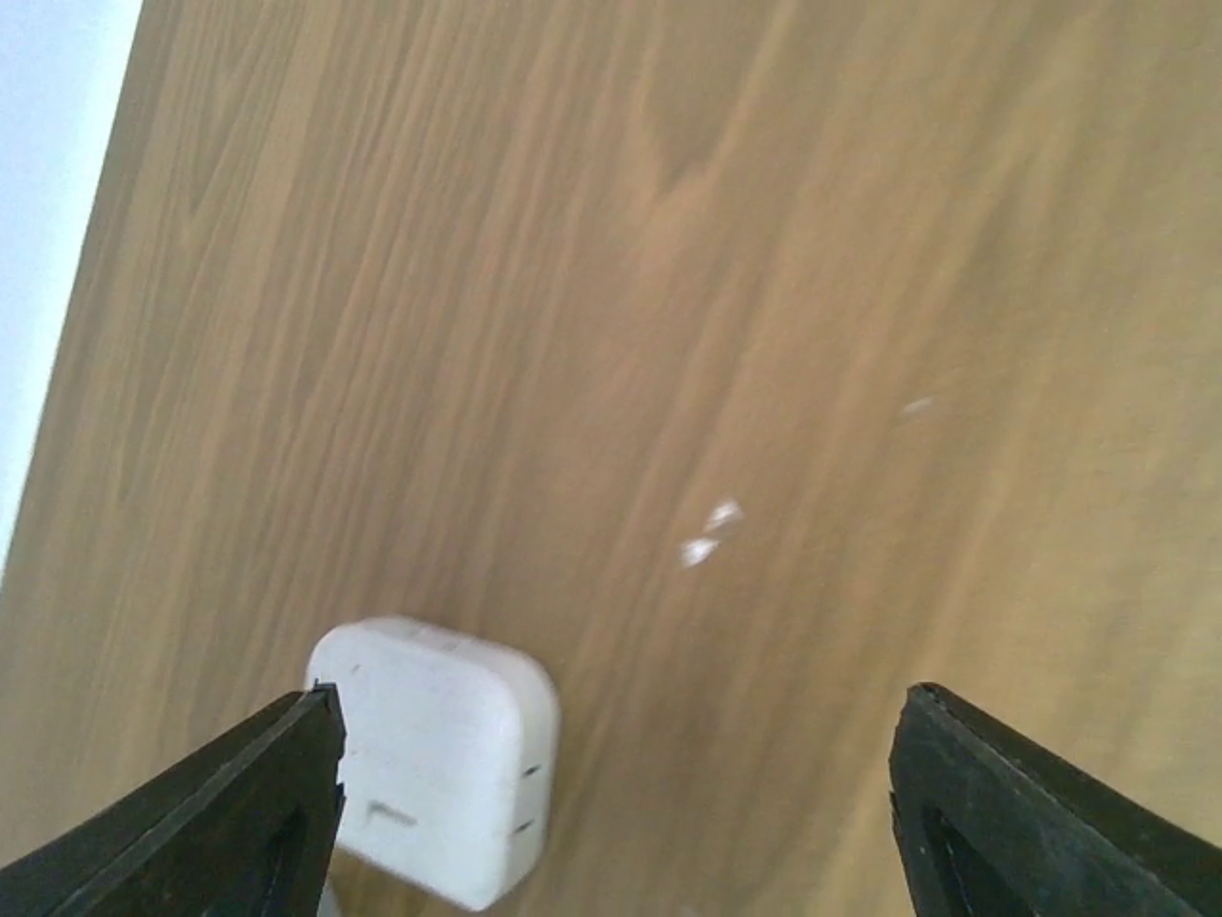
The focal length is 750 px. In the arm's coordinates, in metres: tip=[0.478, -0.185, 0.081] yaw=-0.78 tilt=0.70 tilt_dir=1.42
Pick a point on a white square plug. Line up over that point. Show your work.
White square plug: pixel (436, 755)
Spot straight below the gripper: (757, 659)
Offset right in the picture ≈ -0.068 m
Offset up in the picture ≈ -0.022 m
Picture right, in the arm's axes = (cos(yaw), sin(yaw)) = (cos(-0.78), sin(-0.78)) = (0.711, -0.703)
Picture up, in the arm's axes = (-sin(yaw), cos(yaw)) = (0.703, 0.711)
Move = offset right × picture right + offset up × picture up = -0.068 × (0.711, -0.703) + (-0.022) × (0.703, 0.711) = (-0.064, 0.032) m
Target = tip + move = (0.478, -0.185) + (-0.064, 0.032) = (0.414, -0.153) m
Distance to move = √((-0.064)² + 0.032²) = 0.072 m
Lined up already (within 0.02 m)? 0.072 ≥ 0.02, so no
